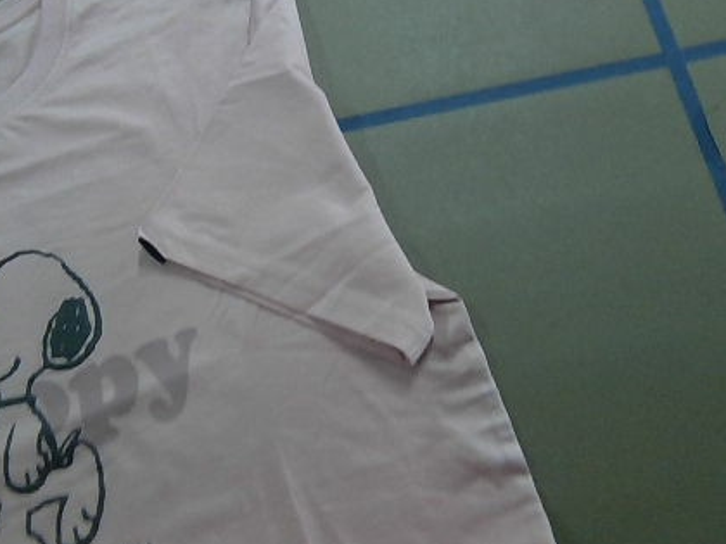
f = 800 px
Prompt: How far do you reckon pixel (683, 482) is from pixel (441, 294) (cm)? Reply in plain English.
Response: It comes to 14.8 cm.

Prompt: Range to pixel (116, 446) (cm)? Reply in plain English.
Response: 41.4 cm.

Prompt: Tell me the distance from the viewpoint to pixel (683, 482). Give it in cm. Reply in plain English.
Response: The depth is 40.2 cm.

Prompt: What is the distance between the camera and pixel (267, 211) (cm)? Reply in plain English.
Response: About 45.7 cm from the camera.

